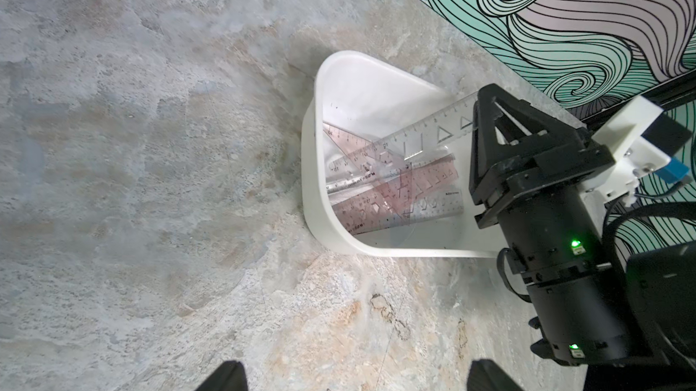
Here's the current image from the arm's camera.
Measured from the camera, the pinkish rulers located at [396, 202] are 303 millimetres away.
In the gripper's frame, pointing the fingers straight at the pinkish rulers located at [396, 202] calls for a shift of 41 millimetres right and 38 millimetres down.
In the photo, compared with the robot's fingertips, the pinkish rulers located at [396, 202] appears higher.
